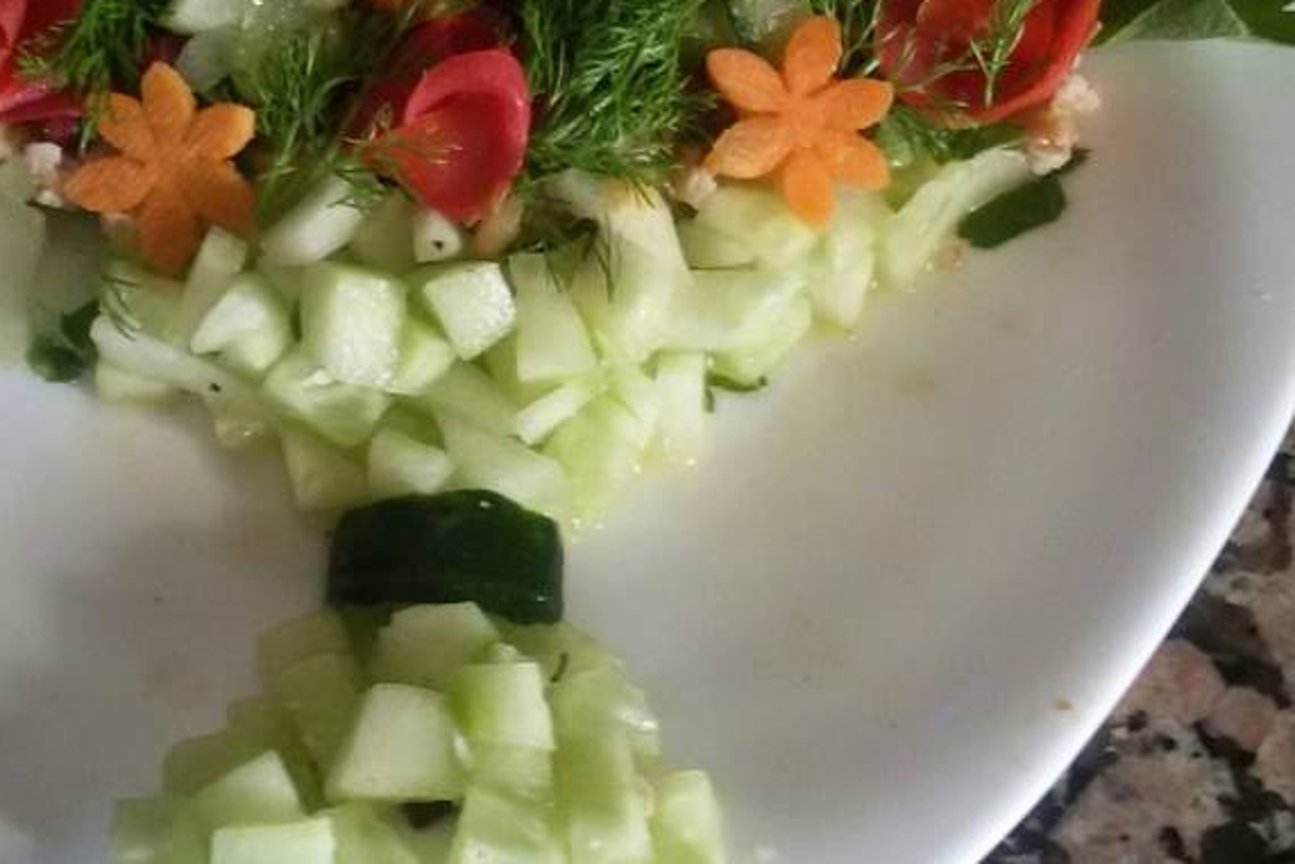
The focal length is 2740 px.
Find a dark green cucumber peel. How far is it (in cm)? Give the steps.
Pixel: (450, 556)
Edges: (332, 547), (561, 563)
Span in the image = sqrt((561 - 332)^2 + (563 - 547)^2) = 230 px
Actual span: about 3.4 cm
Depth = focal length * actual span / span in the image = 2740 * 3.4 / 230 = 40.5 cm
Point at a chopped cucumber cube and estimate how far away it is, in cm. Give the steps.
Pixel: (398, 749)
Edges: (325, 790), (452, 720)
Span in the image = sqrt((452 - 325)^2 + (790 - 720)^2) = 145 px
Actual span: about 2.0 cm
Depth = focal length * actual span / span in the image = 2740 * 2.0 / 145 = 37.8 cm
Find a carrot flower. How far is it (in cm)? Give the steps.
Pixel: (799, 121)
Edges: (733, 48), (858, 189)
Span in the image = sqrt((858 - 733)^2 + (189 - 48)^2) = 188 px
Actual span: about 2.9 cm
Depth = focal length * actual span / span in the image = 2740 * 2.9 / 188 = 42.3 cm
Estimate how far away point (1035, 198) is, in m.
0.449
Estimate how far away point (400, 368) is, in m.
0.427
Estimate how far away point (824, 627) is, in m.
0.414
